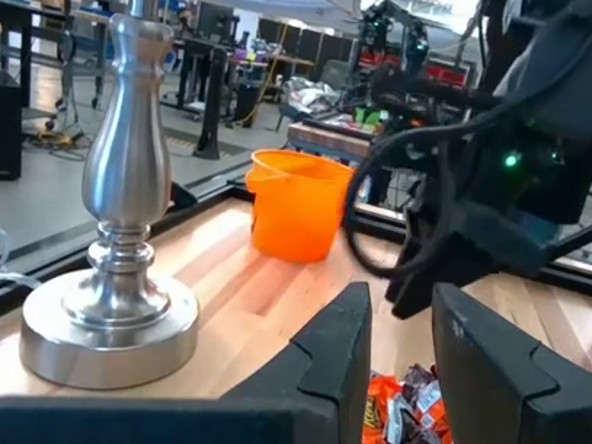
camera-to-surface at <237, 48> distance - 546cm
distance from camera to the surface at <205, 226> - 70cm
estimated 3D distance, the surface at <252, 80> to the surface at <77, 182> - 267cm
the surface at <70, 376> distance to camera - 36cm
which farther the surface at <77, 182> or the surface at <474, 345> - The surface at <77, 182>
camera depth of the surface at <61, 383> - 36cm
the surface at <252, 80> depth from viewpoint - 567cm
